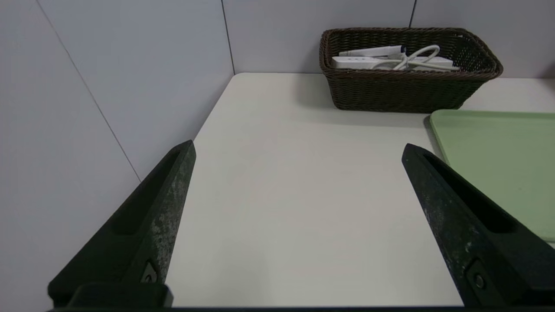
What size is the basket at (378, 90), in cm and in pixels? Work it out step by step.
Real size ≈ 28.2 cm
Edges: (321, 70), (502, 70)
Apparent size = 502 - 321 = 181 px
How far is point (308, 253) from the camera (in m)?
0.335
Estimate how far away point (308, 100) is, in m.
0.595
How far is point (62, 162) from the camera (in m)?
0.306
